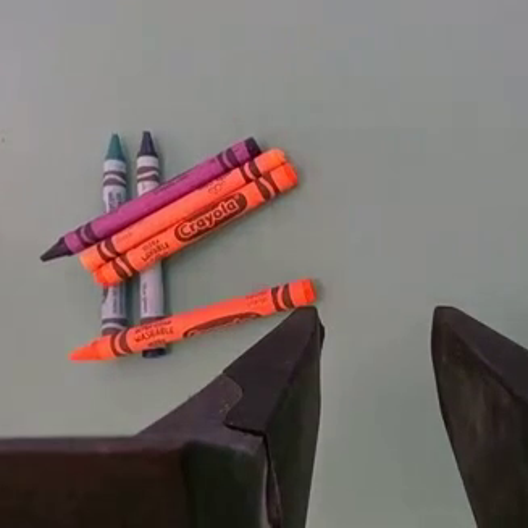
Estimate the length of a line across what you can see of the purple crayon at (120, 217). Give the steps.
Actual size ≈ 9.5 cm
Edge pixels: (41, 259), (258, 144)
Size in the image = √((258 − 41)² + (259 − 144)²) = 246 px
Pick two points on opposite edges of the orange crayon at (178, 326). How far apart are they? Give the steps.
Actual size ≈ 9.1 cm
Edge pixels: (71, 357), (313, 289)
Size in the image = √((313 − 71)² + (357 − 289)²) = 251 px
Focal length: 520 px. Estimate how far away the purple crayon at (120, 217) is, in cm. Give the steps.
Depth = focal length × actual size / size in the image = 520 × 9.5 / 246 = 20.1 cm
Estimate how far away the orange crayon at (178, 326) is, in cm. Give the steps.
Depth = focal length × actual size / size in the image = 520 × 9.1 / 251 = 18.9 cm
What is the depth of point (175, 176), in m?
0.212
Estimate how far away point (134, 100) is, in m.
0.232
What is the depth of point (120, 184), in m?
0.212
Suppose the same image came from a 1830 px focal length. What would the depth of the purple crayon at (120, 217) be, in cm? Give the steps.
Depth = focal length × actual size / size in the image = 1830 × 9.5 / 246 = 70.7 cm
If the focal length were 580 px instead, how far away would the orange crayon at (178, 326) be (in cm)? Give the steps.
Depth = focal length × actual size / size in the image = 580 × 9.1 / 251 = 21.0 cm
